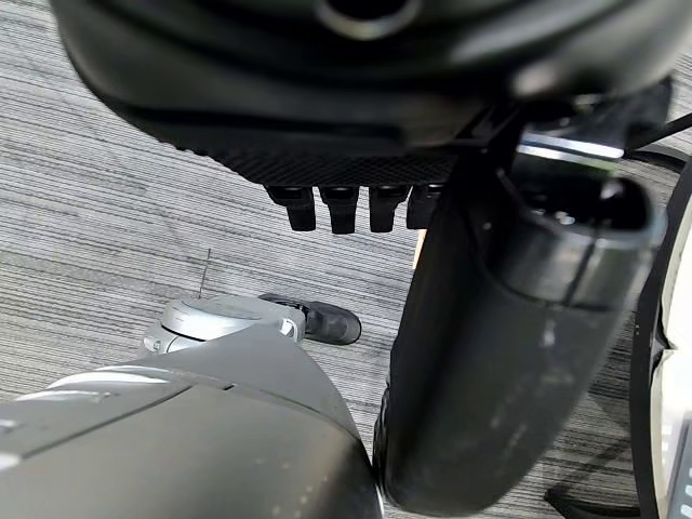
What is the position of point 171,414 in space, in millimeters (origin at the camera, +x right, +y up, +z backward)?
(-49, -37, -86)

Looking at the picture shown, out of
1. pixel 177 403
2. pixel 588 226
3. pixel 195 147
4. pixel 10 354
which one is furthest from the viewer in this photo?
pixel 10 354

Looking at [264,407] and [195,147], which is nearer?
[195,147]

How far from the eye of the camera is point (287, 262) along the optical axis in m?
0.581

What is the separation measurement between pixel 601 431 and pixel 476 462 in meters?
0.771

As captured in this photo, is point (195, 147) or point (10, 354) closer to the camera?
point (195, 147)

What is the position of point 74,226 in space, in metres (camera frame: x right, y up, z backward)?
(-0.480, 0.078, -0.547)

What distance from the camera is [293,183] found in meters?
0.089

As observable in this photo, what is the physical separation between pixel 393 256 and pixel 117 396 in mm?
530

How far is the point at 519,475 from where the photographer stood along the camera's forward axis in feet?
0.216

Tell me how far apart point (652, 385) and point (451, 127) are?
0.352 m

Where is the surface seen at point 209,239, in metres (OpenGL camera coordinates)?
(-0.264, 0.059, -0.570)

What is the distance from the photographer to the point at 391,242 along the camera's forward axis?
601 millimetres

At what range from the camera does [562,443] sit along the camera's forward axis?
62.6 cm

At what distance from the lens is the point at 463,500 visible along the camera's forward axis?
0.073m

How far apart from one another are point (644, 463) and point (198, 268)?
2.065 feet

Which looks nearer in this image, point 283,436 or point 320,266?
point 283,436

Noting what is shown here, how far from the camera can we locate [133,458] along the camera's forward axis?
0.227ft

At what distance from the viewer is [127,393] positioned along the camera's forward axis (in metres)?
0.091

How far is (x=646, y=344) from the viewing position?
0.949 feet

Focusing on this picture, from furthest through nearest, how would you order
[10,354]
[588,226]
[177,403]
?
[10,354], [177,403], [588,226]

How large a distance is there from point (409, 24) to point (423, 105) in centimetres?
1.0

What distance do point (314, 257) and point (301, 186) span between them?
496 mm
